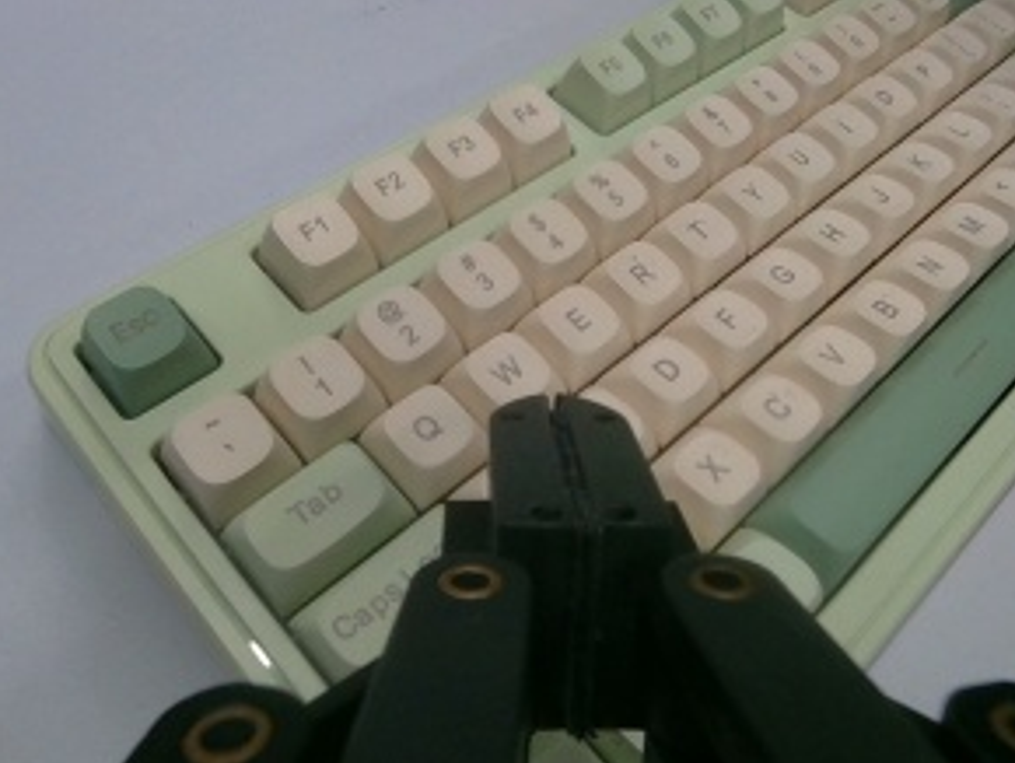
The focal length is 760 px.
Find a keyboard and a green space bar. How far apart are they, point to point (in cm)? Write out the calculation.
Keyboard: at (810, 229), depth ≈ 16.5 cm
Green space bar: at (831, 509), depth ≈ 13.1 cm
Difference across the image ≈ 5.8 cm
Depth difference = 16.5 − 13.1 = 3.4 cm
Total distance = √(difference across the image² + depth difference²) = √(5.8² + 3.4²) = 6.7 cm
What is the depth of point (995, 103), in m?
0.19
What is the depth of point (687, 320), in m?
0.15
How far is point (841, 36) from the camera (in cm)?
19.8
